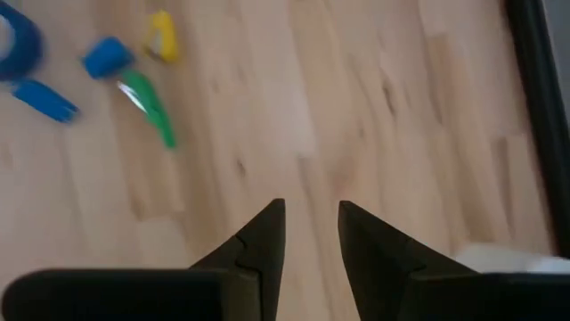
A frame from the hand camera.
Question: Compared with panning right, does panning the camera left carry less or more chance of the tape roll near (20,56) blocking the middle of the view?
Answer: more

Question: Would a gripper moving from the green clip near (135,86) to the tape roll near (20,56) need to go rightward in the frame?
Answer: no

